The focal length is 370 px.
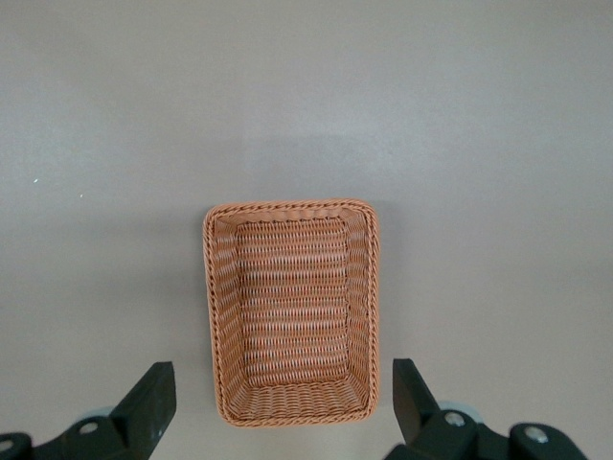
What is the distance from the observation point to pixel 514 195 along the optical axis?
57.3 cm

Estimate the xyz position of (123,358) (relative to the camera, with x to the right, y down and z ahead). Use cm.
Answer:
(-29.8, 20.4, 59.0)

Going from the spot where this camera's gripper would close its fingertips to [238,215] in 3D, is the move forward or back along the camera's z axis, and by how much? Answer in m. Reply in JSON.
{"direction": "forward", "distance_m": 0.370}

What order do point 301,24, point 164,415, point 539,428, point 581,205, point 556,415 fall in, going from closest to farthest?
point 539,428
point 164,415
point 301,24
point 581,205
point 556,415

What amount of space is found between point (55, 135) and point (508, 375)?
2.655 ft

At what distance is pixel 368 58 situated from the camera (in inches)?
21.24

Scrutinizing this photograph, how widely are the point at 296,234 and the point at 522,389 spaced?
0.463 meters

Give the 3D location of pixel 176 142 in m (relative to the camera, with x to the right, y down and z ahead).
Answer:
(-0.196, -0.133, 0.550)

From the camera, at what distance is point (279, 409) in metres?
0.573

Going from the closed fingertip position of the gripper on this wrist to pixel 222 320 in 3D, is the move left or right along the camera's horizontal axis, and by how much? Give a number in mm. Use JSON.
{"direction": "left", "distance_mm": 116}

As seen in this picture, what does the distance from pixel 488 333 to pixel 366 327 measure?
217mm

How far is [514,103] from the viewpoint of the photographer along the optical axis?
0.553 m

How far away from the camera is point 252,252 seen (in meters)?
0.572

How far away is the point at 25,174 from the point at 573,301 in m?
0.882

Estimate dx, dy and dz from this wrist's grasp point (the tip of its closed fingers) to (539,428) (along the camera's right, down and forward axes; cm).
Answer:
(7.1, -0.9, -6.9)

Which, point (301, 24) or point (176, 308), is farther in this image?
point (176, 308)

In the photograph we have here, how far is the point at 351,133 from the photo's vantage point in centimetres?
55.6

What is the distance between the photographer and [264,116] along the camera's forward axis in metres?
0.549

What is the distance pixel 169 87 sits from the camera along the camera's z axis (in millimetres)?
538

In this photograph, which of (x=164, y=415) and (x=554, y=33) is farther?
(x=554, y=33)

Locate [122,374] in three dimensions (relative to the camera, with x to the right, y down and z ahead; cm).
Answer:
(-30.1, 23.0, 59.2)

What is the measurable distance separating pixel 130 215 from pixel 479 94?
557mm

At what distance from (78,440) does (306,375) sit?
54.2 centimetres

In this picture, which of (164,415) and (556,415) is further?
(556,415)

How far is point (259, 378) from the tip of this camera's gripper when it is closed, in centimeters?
48.0

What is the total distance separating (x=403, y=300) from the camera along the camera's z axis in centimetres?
59.2

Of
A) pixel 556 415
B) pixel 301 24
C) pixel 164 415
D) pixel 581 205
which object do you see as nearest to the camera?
pixel 164 415
